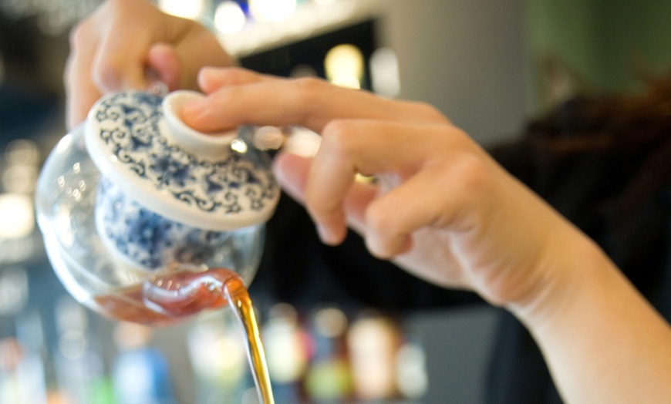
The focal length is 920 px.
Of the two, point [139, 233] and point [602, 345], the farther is point [602, 345].
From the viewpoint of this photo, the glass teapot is 13.4 inches away.
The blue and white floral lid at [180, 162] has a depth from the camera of 13.9 inches.
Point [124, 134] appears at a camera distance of 13.8 inches.
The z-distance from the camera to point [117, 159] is 13.5 inches.
